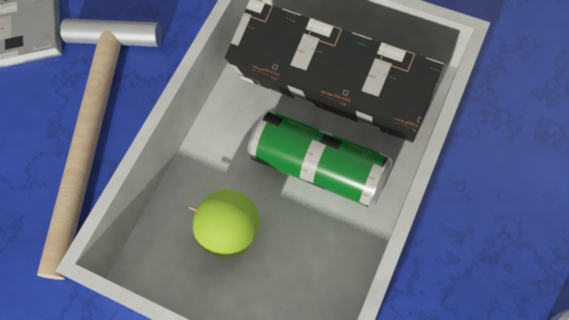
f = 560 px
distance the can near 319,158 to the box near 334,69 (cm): 8.6
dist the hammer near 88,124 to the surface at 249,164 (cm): 17.4
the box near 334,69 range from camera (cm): 53.1
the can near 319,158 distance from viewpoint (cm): 52.3
